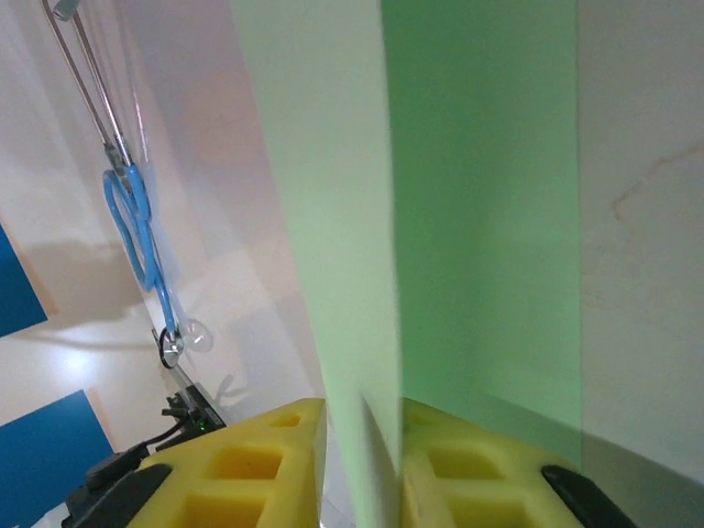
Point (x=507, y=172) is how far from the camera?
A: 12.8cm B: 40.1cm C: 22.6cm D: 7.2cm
D: 7.2cm
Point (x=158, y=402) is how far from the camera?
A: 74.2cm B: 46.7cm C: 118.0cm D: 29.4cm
A: 74.2cm
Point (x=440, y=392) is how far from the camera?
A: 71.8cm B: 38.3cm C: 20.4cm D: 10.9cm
D: 10.9cm
